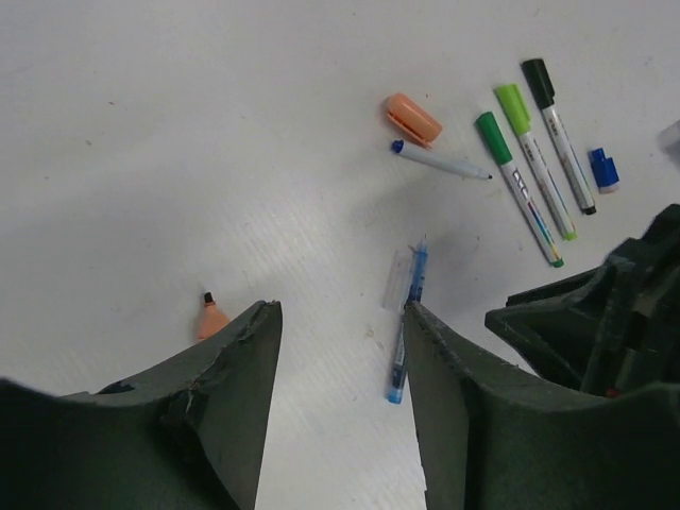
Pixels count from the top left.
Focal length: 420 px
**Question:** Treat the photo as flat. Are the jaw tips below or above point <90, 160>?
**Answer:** Below.

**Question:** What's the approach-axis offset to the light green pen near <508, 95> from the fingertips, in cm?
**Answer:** Roughly 22.6 cm.

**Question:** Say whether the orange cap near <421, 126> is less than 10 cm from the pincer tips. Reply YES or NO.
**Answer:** NO.

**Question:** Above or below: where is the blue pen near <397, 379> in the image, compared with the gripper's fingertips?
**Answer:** Below.

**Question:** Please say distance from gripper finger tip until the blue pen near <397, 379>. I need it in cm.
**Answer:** Roughly 16.9 cm.

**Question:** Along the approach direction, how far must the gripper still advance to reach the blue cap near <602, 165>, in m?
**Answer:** Roughly 0.212 m.

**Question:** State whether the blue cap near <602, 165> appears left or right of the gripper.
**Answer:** Right.

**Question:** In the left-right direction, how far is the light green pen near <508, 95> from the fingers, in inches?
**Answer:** Right 5.1 in.

